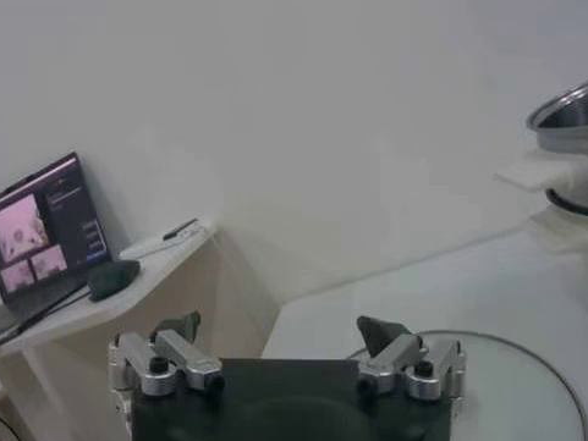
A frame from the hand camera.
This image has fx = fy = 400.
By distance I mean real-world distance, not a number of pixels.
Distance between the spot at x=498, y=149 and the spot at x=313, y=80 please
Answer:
12.5 inches.
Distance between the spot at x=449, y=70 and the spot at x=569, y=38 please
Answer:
6.2 inches.
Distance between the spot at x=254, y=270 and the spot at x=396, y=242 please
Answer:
11.0 inches.
